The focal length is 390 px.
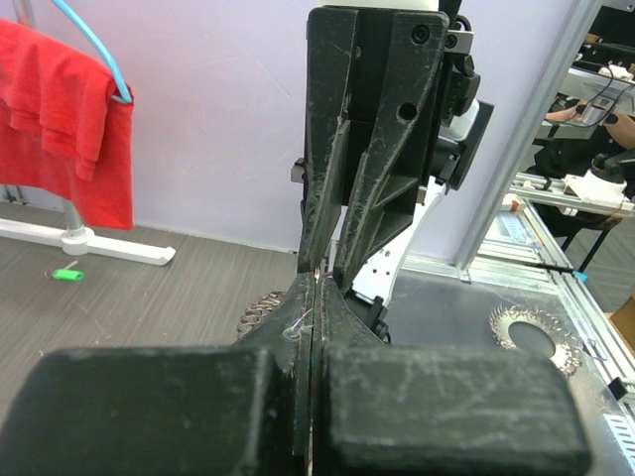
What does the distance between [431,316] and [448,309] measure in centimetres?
4.8

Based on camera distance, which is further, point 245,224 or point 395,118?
point 245,224

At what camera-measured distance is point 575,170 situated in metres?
1.286

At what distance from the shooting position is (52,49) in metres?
0.474

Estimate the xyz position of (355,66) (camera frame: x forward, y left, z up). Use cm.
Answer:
(17.9, -1.8, 8.0)

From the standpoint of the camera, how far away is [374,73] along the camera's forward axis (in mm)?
180

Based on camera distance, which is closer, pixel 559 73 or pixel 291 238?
pixel 559 73

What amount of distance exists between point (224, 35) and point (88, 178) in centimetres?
32.2

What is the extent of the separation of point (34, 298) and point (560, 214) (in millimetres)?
1378

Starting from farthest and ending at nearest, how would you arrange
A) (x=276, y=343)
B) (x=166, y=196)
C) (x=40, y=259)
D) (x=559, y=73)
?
(x=166, y=196) → (x=40, y=259) → (x=559, y=73) → (x=276, y=343)

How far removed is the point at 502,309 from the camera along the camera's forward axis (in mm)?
772

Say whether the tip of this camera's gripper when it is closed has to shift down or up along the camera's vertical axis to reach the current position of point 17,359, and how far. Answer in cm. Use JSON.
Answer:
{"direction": "down", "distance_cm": 15.2}

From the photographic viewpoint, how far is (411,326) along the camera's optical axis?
27.82 inches

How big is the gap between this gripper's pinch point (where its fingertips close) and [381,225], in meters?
0.068

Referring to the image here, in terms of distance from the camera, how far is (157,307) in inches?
25.76

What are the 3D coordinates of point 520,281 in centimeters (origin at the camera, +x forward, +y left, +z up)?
(86.0, -45.1, -9.2)

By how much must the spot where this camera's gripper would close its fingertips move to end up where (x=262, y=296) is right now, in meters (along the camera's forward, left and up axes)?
(0.565, 0.099, -0.086)

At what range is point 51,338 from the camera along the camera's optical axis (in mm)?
577

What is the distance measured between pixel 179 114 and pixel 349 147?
24.76 inches

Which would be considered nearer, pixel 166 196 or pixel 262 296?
pixel 262 296

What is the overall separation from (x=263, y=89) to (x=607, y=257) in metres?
2.695

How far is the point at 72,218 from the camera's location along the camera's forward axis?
0.692 metres

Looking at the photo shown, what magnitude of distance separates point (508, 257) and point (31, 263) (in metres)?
0.999

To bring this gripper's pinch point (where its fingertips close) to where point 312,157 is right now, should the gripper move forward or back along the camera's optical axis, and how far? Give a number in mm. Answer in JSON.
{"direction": "forward", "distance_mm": 20}

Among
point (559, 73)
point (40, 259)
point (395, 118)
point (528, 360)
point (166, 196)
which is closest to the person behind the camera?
point (528, 360)

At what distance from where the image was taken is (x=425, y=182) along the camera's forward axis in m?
0.219

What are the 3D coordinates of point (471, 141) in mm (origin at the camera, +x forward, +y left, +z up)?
(514, -204, 131)
